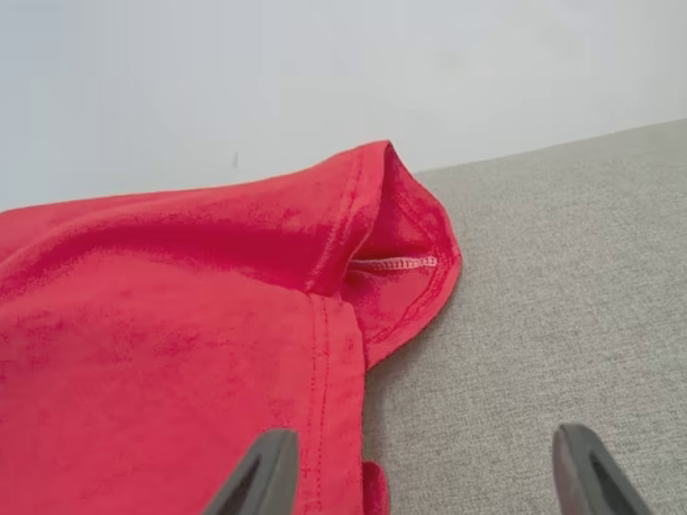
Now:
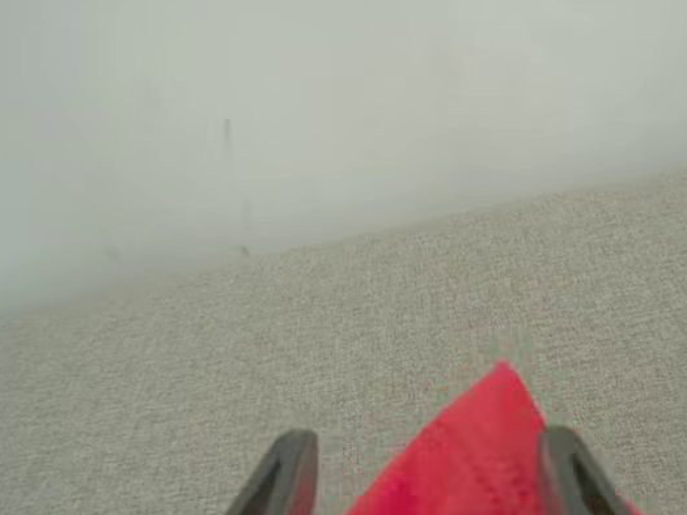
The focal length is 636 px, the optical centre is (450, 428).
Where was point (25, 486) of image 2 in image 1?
hidden
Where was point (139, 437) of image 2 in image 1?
hidden
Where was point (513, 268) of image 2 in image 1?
hidden
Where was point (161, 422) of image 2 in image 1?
hidden
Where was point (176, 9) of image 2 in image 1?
[209, 73]
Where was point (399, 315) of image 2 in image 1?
hidden
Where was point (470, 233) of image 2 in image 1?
hidden
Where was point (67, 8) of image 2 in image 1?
[140, 70]
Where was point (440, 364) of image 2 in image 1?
hidden
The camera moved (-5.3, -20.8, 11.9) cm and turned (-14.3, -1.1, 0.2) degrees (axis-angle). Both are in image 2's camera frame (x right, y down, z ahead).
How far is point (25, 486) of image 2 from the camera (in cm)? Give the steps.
Match in image 1: hidden, so can't triangulate
Depth ≈ 23.3 cm
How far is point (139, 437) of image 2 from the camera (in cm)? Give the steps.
Match in image 1: hidden, so can't triangulate
Depth ≈ 23.9 cm
